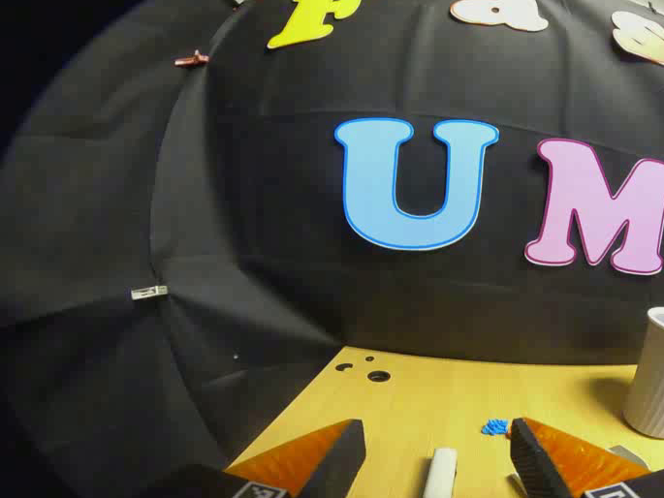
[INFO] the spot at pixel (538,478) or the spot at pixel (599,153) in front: The spot at pixel (538,478).
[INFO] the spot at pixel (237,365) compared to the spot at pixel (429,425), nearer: The spot at pixel (429,425).
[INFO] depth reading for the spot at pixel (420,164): 0.518 meters.
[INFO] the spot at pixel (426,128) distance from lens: 0.499 meters.
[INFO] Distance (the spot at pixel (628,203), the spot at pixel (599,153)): 0.123 meters.
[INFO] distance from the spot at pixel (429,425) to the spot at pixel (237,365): 0.556 meters.
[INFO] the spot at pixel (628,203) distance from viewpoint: 0.365 meters.
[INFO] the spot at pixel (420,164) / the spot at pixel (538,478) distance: 0.536 meters.
